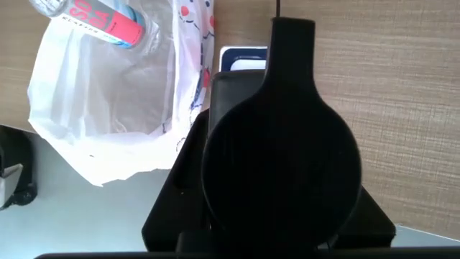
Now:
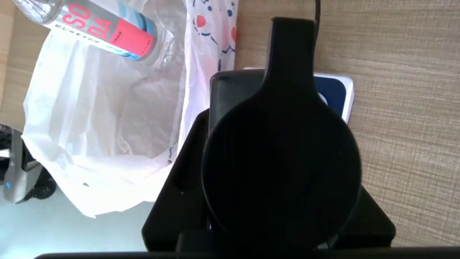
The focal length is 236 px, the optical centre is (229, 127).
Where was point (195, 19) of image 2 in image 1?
[179, 9]
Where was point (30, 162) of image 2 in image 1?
[8, 167]
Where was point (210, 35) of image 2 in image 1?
[193, 22]
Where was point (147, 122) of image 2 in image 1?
[140, 104]
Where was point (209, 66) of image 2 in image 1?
[194, 48]
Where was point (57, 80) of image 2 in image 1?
[56, 69]
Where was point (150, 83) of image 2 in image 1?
[140, 70]
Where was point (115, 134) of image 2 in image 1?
[109, 118]
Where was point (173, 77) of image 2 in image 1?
[161, 62]
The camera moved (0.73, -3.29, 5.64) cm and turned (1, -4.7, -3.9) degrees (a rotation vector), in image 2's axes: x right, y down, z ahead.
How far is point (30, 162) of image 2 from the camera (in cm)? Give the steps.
In image 1: (8, 167)
Lens distortion: small
Corrected for the turn = (8, 167) rotated by (-1, 4.7, 3.9) degrees = (39, 155)
Disparity in x = 39 - 30 = 9 px, too small to triangulate
Estimated depth ~ 142.0 cm
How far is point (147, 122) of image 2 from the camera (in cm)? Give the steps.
In image 1: (140, 104)
Lens distortion: small
Corrected for the turn = (140, 104) rotated by (-1, 4.7, 3.9) degrees = (163, 104)
Disparity in y = 104 - 122 = -18 px
Pixels from centre = 104 - 127 = -23 px
Depth = (focal length * move down - pixels from centre * move ahead) / disparity = (236 * (-3.29) - (-23) * 5.64) / (-18) = (-776.44 - (-129.72)) / (-18) = -646.72 / (-18) = 35.9 cm
